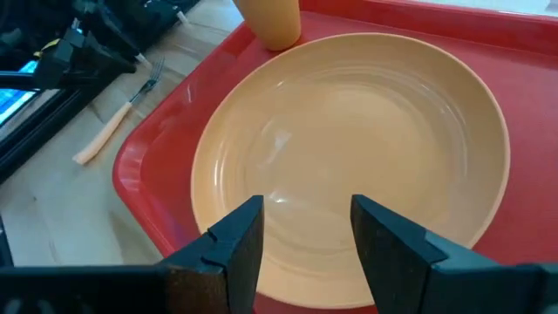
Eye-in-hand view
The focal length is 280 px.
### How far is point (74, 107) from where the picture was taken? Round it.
0.47 m

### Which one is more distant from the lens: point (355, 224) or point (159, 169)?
Point (159, 169)

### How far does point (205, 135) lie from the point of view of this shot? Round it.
0.28 m

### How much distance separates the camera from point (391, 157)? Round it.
0.24 m

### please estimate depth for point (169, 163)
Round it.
0.33 m

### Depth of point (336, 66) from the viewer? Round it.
0.29 m

